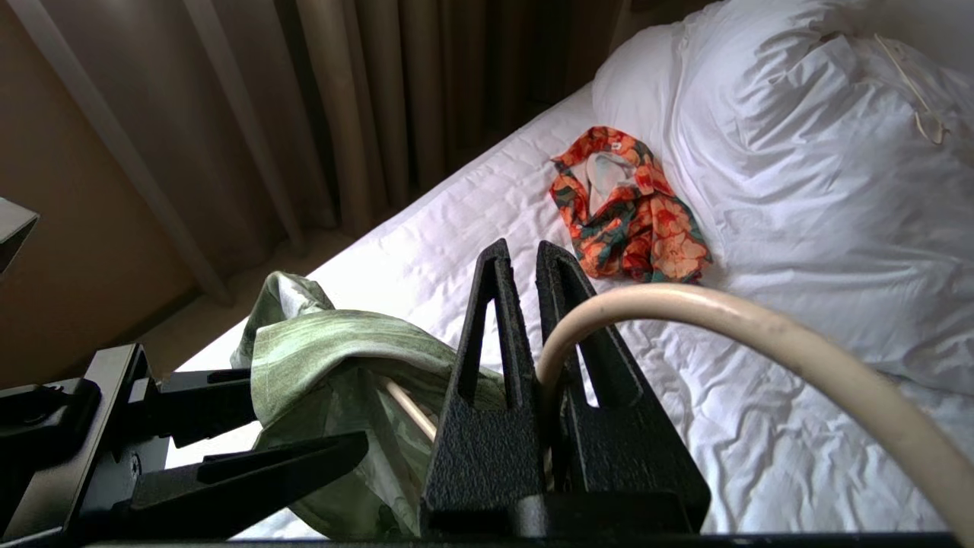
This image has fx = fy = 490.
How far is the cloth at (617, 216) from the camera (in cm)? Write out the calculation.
Actual size ≈ 22.4 cm
Edge pixels: (571, 238), (673, 191)
Size in pixels = sqrt((673 - 571)^2 + (238 - 191)^2) = 112 px
Distance from the camera = focal length * actual size / size in pixels = 490 * 22.4 / 112 = 98.0 cm
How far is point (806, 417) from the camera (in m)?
0.815
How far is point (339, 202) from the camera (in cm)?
198.6
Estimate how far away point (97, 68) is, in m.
1.266
